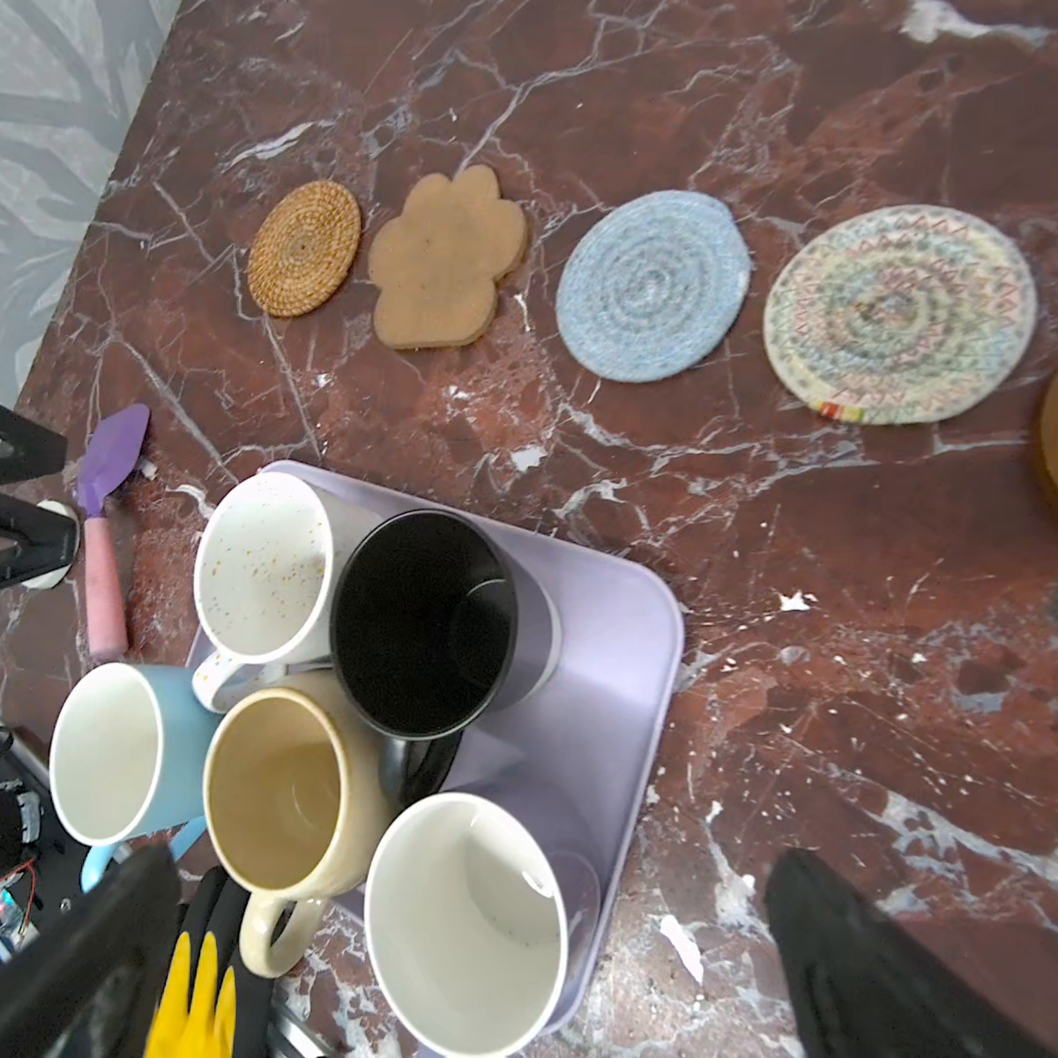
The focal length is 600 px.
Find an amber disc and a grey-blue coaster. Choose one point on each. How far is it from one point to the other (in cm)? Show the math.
Amber disc: pixel (312, 229), depth ≈ 46.5 cm
Grey-blue coaster: pixel (653, 284), depth ≈ 33.7 cm
Gap in the image plane ≈ 24.2 cm
Depth gap = 46.5 - 33.7 = 12.8 cm
Distance = √(gap in the image plane² + depth gap²) = √(24.2² + 12.8²) = 27.4 cm
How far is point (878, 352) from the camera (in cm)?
28.4
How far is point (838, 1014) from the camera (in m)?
0.079
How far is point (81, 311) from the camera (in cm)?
58.5
